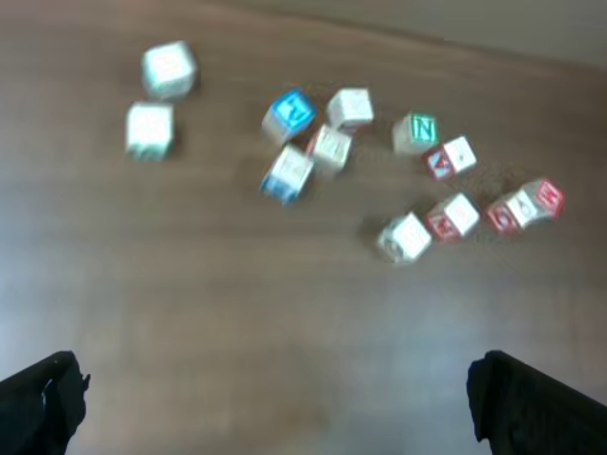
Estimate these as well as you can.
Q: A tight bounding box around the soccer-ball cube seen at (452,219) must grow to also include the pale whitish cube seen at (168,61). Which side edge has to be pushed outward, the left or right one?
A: left
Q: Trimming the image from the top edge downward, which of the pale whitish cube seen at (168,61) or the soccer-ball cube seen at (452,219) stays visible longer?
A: the soccer-ball cube
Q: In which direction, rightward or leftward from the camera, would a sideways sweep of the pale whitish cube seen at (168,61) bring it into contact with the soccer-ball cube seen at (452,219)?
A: rightward
